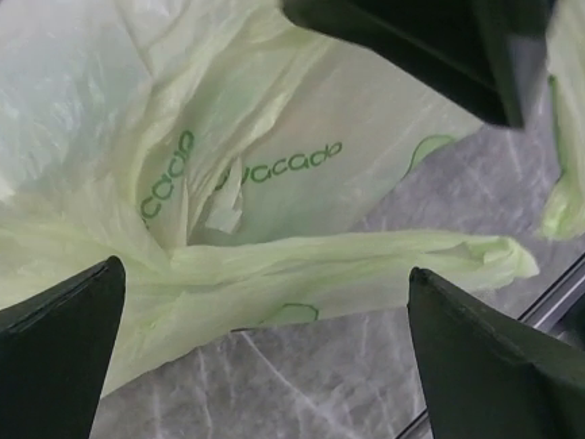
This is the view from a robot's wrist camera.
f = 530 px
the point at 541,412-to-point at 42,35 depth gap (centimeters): 9
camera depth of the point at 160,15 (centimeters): 18
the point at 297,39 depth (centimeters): 21
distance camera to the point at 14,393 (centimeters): 9
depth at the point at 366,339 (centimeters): 35
